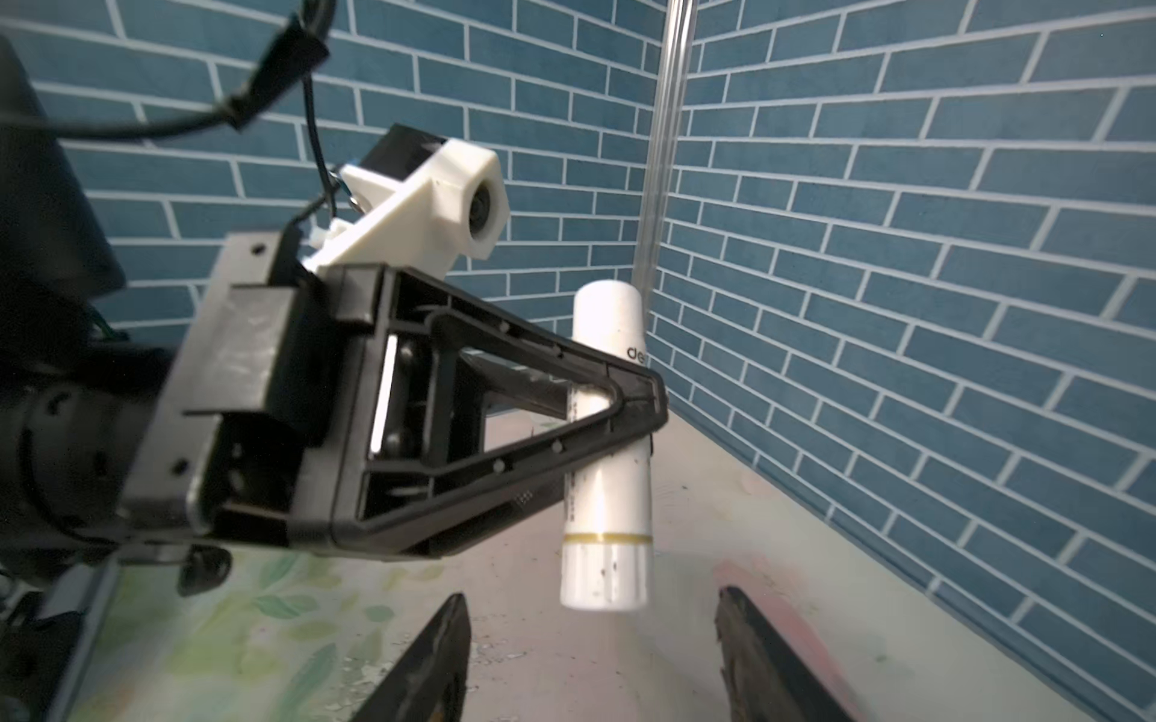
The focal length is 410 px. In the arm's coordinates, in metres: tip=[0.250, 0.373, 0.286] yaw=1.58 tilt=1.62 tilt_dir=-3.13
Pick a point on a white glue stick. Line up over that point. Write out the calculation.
White glue stick: at (606, 476)
Where the gripper would land: (582, 617)
Offset right in the picture ≈ 0.003 m
Offset up in the picture ≈ 0.024 m
Picture right, in the arm's axes = (cos(yaw), sin(yaw)) = (cos(1.58), sin(1.58)) = (-0.009, 1.000)
Picture up, in the arm's axes = (-sin(yaw), cos(yaw)) = (-1.000, -0.009)
Move = offset right × picture right + offset up × picture up = 0.003 × (-0.009, 1.000) + 0.024 × (-1.000, -0.009) = (-0.024, 0.003) m
New position = tip + move = (0.250, 0.373) + (-0.024, 0.003) = (0.226, 0.376) m
Length of the move = √((-0.024)² + 0.003²) = 0.024 m
Lined up already (within 0.02 m)? 0.024 ≥ 0.02, so no
